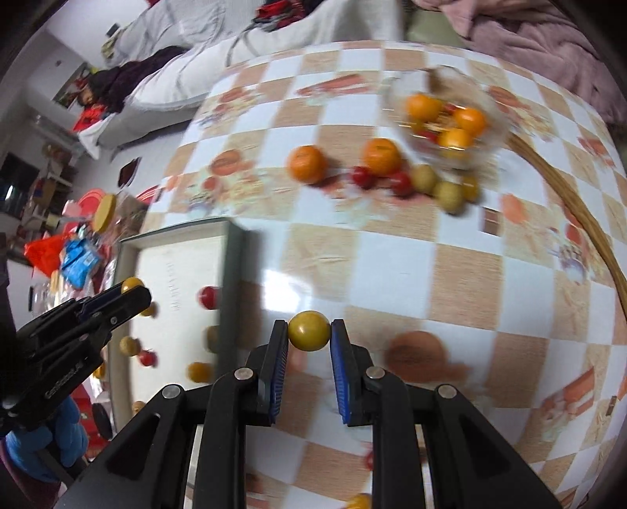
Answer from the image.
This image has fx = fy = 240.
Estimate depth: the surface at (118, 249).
26.8 centimetres
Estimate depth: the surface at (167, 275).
26.1 centimetres
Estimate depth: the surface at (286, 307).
20.8 centimetres
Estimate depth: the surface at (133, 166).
146.3 centimetres
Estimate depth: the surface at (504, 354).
13.9 centimetres
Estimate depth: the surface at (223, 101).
33.1 centimetres
